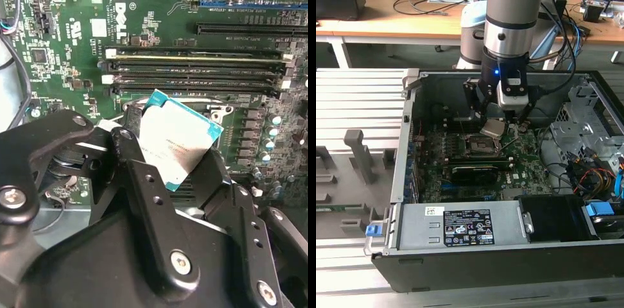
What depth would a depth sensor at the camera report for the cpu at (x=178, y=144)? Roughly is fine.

6 inches

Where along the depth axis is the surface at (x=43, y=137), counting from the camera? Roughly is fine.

3 inches

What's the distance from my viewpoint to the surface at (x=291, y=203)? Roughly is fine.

12 inches

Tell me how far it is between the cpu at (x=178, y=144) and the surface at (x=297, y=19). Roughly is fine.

6 inches

